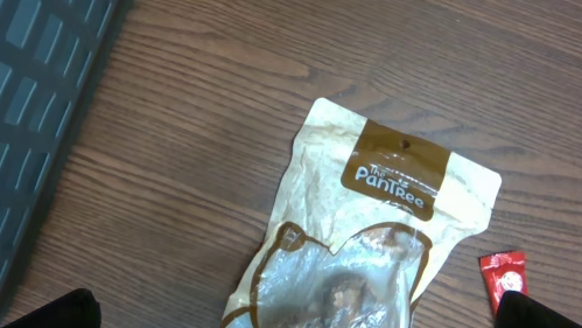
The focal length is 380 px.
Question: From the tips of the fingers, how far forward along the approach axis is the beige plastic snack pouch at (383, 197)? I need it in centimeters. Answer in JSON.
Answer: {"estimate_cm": 16.3}

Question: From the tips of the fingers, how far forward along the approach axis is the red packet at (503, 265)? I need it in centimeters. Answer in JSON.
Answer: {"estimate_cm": 16.3}

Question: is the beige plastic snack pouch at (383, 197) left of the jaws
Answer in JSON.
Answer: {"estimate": false}

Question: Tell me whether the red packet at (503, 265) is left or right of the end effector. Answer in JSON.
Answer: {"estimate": "right"}

